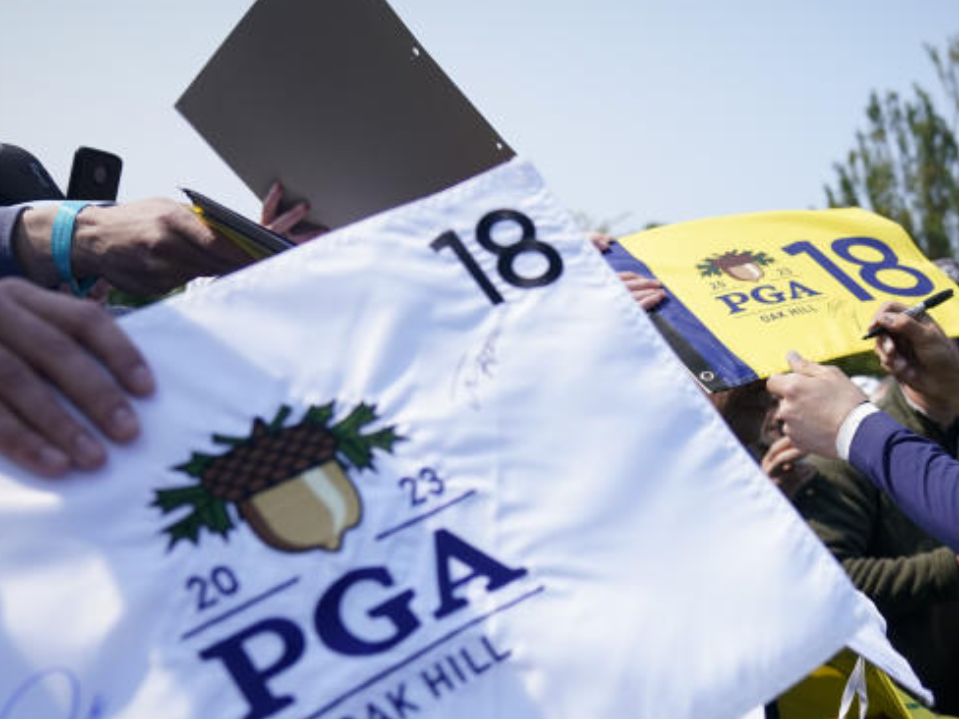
Looking at the clipboard, how wide is it?
a: 0.3 feet
b: 0.8 feet
c: 1.4 feet
d: 0.5 feet
Answer:
b
how far away is the clipboard from the camera in this shot
a: 4.0 feet
b: 8.3 feet
c: 1.9 feet
Answer:
a
